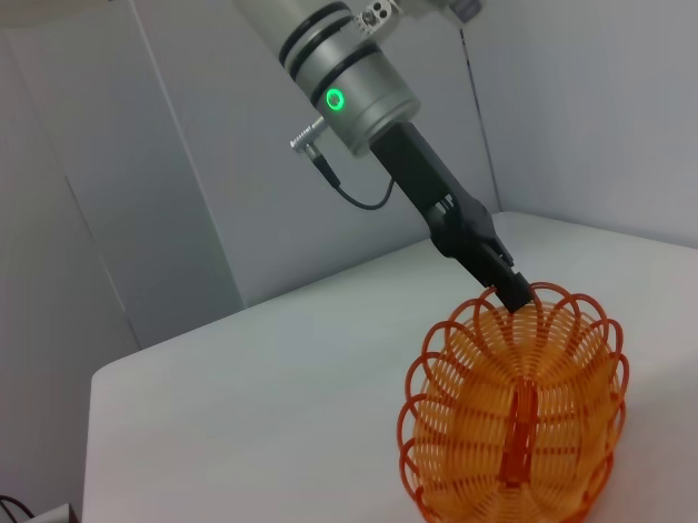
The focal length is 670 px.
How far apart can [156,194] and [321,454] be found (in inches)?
31.64

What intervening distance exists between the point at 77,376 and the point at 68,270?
20.6cm

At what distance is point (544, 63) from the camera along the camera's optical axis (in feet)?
2.51

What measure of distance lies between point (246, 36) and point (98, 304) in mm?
622

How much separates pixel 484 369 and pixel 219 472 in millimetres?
220

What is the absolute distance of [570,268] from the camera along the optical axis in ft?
2.25

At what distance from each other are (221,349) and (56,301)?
23.17 inches

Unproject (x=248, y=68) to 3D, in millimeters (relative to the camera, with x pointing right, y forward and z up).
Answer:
(-125, 842, 241)

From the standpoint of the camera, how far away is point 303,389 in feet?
1.97

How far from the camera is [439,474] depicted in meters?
0.39

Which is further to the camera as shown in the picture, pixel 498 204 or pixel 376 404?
pixel 498 204

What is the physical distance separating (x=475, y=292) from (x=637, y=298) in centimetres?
16.5

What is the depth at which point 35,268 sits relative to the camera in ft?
3.88

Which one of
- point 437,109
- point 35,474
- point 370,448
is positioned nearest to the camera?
point 370,448

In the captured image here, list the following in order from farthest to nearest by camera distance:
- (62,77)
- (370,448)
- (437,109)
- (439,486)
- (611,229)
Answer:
(62,77)
(437,109)
(611,229)
(370,448)
(439,486)

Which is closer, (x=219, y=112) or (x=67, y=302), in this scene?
(x=219, y=112)

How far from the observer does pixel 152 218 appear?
118.9 centimetres

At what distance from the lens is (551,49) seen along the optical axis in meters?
0.75

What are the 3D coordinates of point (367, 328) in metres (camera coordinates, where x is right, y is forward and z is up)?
(0.019, 0.690, -0.069)

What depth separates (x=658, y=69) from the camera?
615mm

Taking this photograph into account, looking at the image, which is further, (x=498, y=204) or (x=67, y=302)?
(x=67, y=302)

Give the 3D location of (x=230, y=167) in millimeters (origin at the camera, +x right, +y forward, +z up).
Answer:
(-151, 859, 120)

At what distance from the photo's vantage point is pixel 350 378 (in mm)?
593
